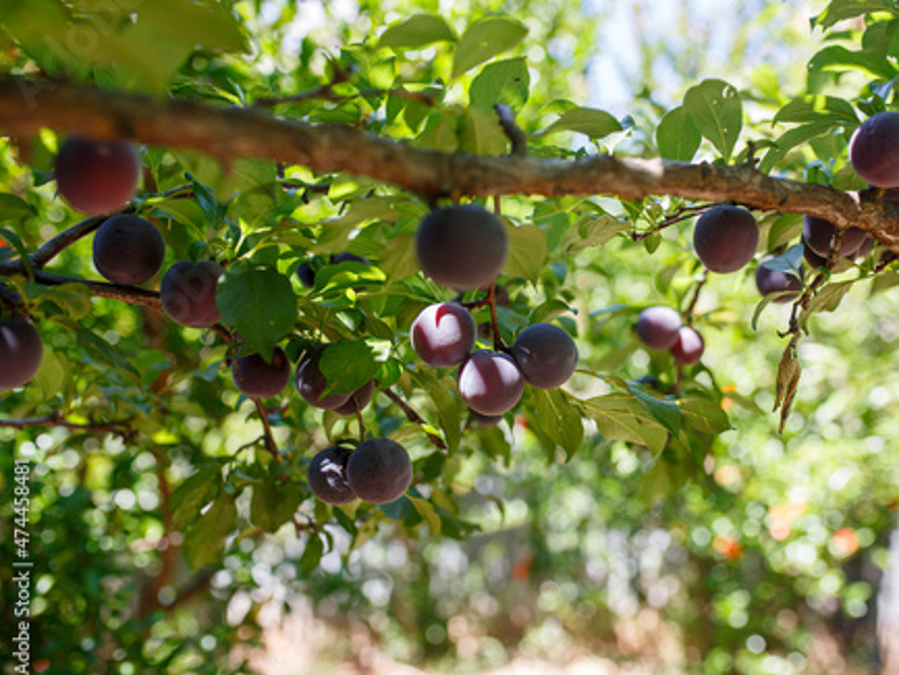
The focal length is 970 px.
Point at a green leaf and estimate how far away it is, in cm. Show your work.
Pixel: (258, 304)
Endpoints: (235, 264), (277, 341)
Size in pixels = √((277 − 235)² + (341 − 264)²) = 88 px
True size ≈ 4.8 cm
Distance from the camera = focal length × true size ÷ size in pixels = 970 × 4.8 ÷ 88 = 52.9 cm
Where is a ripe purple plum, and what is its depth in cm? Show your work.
Pixel: (461, 246)
Endpoints: (416, 241), (507, 252)
Size in pixels = √((507 − 416)² + (252 − 241)²) = 92 px
True size ≈ 4.1 cm
Distance from the camera = focal length × true size ÷ size in pixels = 970 × 4.1 ÷ 92 = 43.2 cm
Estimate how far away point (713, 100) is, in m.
0.62
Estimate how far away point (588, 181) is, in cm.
45.5
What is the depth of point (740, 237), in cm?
60.2
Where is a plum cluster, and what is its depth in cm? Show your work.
Pixel: (493, 366)
Endpoints: (410, 337), (569, 374)
Size in pixels = √((569 − 410)² + (374 − 337)²) = 163 px
True size ≈ 9.7 cm
Distance from the camera = focal length × true size ÷ size in pixels = 970 × 9.7 ÷ 163 = 57.7 cm
